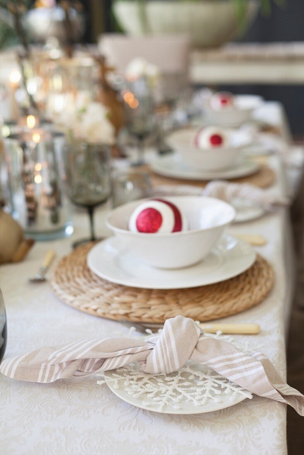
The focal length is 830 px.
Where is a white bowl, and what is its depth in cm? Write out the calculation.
Pixel: (175, 242)
Edge pixels: (121, 240), (232, 219)
Size in pixels = sqrt((232 - 121)^2 + (240 - 219)^2) = 113 px
Physical size ≈ 18.1 cm
Depth = focal length * physical size / size in pixels = 830 * 18.1 / 113 = 132.9 cm
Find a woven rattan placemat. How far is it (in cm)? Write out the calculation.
Pixel: (156, 300)
Edge pixels: (52, 289), (266, 296)
Size in pixels = sqrt((266 - 52)^2 + (296 - 289)^2) = 214 px
Physical size ≈ 33.9 cm
Depth = focal length * physical size / size in pixels = 830 * 33.9 / 214 = 131.5 cm
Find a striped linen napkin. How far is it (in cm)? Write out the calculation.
Pixel: (225, 192)
Edge pixels: (156, 186), (288, 199)
Size in pixels = sqrt((288 - 156)^2 + (199 - 186)^2) = 133 px
Physical size ≈ 27.6 cm
Depth = focal length * physical size / size in pixels = 830 * 27.6 / 133 = 172.2 cm
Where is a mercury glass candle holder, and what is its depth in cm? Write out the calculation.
Pixel: (37, 183)
Edge pixels: (28, 128), (47, 239)
Size in pixels = sqrt((47 - 28)^2 + (239 - 128)^2) = 113 px
Physical size ≈ 21.9 cm
Depth = focal length * physical size / size in pixels = 830 * 21.9 / 113 = 160.9 cm
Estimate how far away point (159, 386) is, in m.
1.09
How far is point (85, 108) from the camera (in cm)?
181.9
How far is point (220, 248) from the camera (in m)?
1.43
